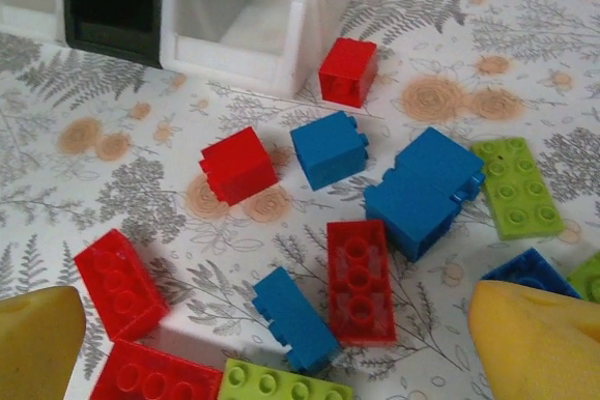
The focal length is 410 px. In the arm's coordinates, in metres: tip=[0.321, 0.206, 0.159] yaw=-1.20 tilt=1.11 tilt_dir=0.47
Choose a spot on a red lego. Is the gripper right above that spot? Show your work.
Red lego: pixel (129, 302)
Going straight down, the gripper lands at: (330, 383)
Offset right in the image ≈ -0.114 m
Offset up in the image ≈ 0.047 m
Image right, in the arm's axes = (cos(yaw), sin(yaw)) = (cos(-1.20), sin(-1.20)) = (0.362, -0.932)
Image up, in the arm's axes = (-sin(yaw), cos(yaw)) = (0.932, 0.362)
Move = offset right * image right + offset up * image up = -0.114 * (0.362, -0.932) + 0.047 * (0.932, 0.362) = (0.003, 0.123) m
Target = tip + move = (0.321, 0.206) + (0.003, 0.123) = (0.324, 0.329) m
Distance to move = sqrt(0.003^2 + 0.123^2) = 0.123 m
Lined up (within 0.02 m)? 0.123 >= 0.02, so no
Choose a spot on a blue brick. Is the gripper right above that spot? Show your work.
Blue brick: pixel (296, 326)
Going straight down, the gripper lands at: (330, 383)
Offset right in the image ≈ -0.013 m
Offset up in the image ≈ 0.024 m
Image right, in the arm's axes = (cos(yaw), sin(yaw)) = (cos(-1.20), sin(-1.20)) = (0.362, -0.932)
Image up, in the arm's axes = (-sin(yaw), cos(yaw)) = (0.932, 0.362)
Move = offset right * image right + offset up * image up = -0.013 * (0.362, -0.932) + 0.024 * (0.932, 0.362) = (0.018, 0.021) m
Target = tip + move = (0.321, 0.206) + (0.018, 0.021) = (0.339, 0.227) m
Distance to move = sqrt(0.018^2 + 0.021^2) = 0.028 m
Lined up (within 0.02 m)? 0.028 >= 0.02, so no
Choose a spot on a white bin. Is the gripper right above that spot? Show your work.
White bin: pixel (255, 32)
Going straight down, the gripper lands at: (330, 383)
Offset right in the image ≈ -0.041 m
Offset up in the image ≈ 0.292 m
Image right, in the arm's axes = (cos(yaw), sin(yaw)) = (cos(-1.20), sin(-1.20)) = (0.362, -0.932)
Image up, in the arm's axes = (-sin(yaw), cos(yaw)) = (0.932, 0.362)
Move = offset right * image right + offset up * image up = -0.041 * (0.362, -0.932) + 0.292 * (0.932, 0.362) = (0.257, 0.144) m
Target = tip + move = (0.321, 0.206) + (0.257, 0.144) = (0.578, 0.350) m
Distance to move = sqrt(0.257^2 + 0.144^2) = 0.295 m
Lined up (within 0.02 m)? 0.295 >= 0.02, so no
